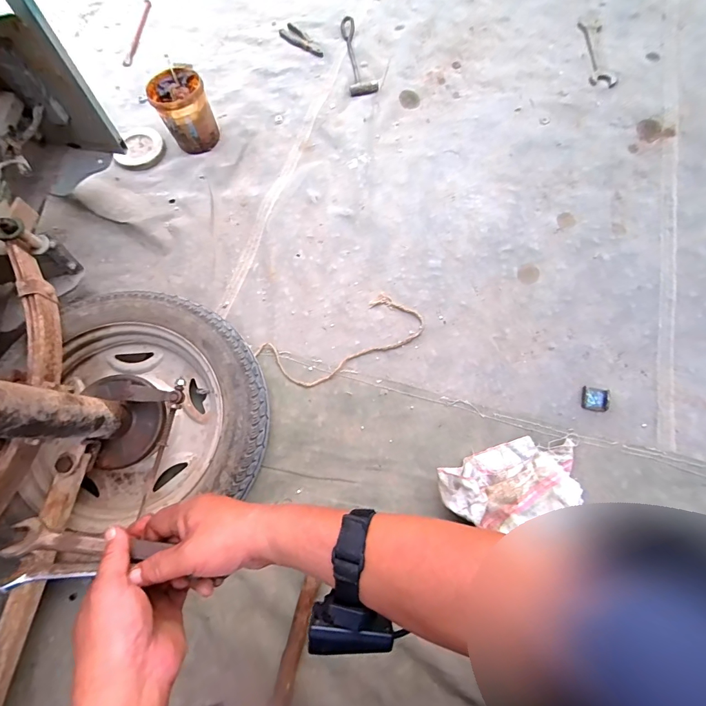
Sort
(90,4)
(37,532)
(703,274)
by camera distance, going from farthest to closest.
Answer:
(90,4) > (703,274) > (37,532)

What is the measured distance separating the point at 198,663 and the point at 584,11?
1.71 meters

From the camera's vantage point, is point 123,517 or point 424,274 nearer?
point 123,517

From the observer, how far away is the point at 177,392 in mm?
564

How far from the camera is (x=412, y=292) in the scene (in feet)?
2.45

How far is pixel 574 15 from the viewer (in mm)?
1019

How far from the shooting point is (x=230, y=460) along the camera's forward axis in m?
0.57

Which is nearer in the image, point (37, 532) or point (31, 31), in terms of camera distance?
point (37, 532)

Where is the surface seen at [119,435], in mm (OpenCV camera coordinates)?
(-354, 126, 565)

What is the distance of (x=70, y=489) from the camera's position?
48.7cm

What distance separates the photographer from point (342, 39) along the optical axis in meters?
1.01

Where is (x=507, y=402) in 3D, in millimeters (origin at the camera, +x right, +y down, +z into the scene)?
(272, 87, 655)

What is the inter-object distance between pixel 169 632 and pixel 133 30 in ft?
4.79

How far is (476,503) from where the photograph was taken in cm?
52.2

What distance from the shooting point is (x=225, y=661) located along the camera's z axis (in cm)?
54.8

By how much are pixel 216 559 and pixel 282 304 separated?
19.66 inches

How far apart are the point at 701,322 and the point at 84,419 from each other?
98.6cm

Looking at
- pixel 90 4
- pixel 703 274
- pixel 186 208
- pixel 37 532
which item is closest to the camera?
pixel 37 532

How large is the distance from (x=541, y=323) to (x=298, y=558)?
614 mm

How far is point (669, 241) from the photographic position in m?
0.70

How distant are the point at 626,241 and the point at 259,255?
732 millimetres

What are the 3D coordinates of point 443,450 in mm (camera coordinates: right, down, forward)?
(154, 166, 632)

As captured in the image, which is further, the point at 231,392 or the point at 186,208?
the point at 186,208
